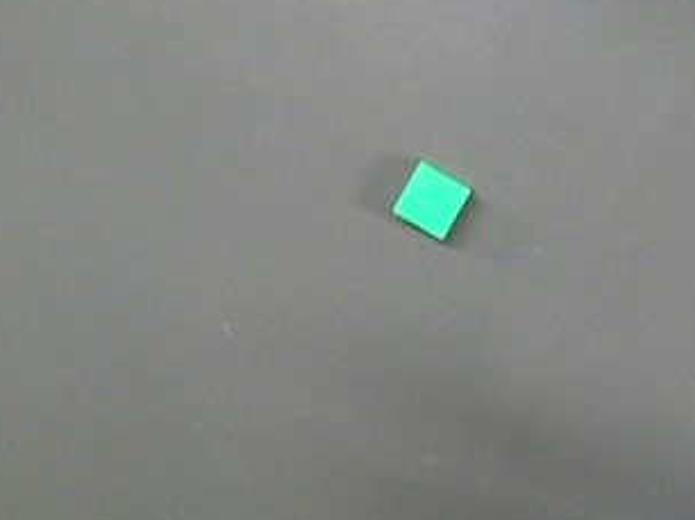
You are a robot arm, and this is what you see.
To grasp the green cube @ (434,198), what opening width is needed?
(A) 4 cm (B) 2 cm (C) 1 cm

A

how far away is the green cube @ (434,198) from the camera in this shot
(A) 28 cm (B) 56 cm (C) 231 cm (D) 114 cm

B

